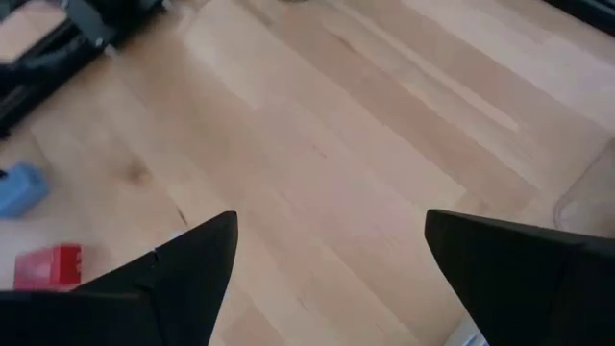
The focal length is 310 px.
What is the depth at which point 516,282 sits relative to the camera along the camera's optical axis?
0.068 meters

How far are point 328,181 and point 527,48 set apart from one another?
27.3cm

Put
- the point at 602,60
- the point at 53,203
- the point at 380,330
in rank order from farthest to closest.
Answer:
the point at 53,203
the point at 602,60
the point at 380,330

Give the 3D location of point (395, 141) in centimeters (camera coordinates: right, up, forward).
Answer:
(9.9, 3.4, 34.4)

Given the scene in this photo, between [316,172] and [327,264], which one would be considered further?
[316,172]

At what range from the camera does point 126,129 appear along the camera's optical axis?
1.327 feet

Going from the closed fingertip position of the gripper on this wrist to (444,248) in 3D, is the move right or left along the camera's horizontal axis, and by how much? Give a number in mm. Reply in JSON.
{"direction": "right", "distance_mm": 32}

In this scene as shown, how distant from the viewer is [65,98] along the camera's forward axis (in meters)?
0.437

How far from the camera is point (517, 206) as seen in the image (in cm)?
30.6

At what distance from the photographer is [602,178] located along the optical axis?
30.1cm

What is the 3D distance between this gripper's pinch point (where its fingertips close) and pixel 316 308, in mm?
229

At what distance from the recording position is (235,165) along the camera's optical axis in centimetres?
36.5

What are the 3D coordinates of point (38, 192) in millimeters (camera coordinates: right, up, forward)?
(-336, -26, 387)

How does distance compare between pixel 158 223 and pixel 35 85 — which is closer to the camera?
pixel 158 223

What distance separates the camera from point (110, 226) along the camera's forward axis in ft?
1.205

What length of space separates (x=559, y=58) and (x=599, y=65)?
37 mm

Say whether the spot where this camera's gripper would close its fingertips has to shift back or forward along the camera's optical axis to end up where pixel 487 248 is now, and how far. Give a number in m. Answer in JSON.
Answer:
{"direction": "back", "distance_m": 0.033}

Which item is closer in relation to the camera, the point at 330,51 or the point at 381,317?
the point at 381,317

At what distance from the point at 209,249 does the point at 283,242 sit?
254 mm

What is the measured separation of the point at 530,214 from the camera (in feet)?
0.989

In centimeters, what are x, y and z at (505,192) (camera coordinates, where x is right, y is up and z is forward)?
(20.1, -2.1, 31.1)

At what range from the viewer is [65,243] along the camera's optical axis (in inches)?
14.56

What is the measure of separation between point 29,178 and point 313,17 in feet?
1.355

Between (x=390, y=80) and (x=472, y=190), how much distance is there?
15.4 centimetres

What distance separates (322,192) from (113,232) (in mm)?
250

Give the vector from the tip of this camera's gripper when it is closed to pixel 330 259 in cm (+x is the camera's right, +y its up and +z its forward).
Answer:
(1.4, -7.0, 20.9)

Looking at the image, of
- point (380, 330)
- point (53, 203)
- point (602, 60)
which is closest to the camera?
point (380, 330)
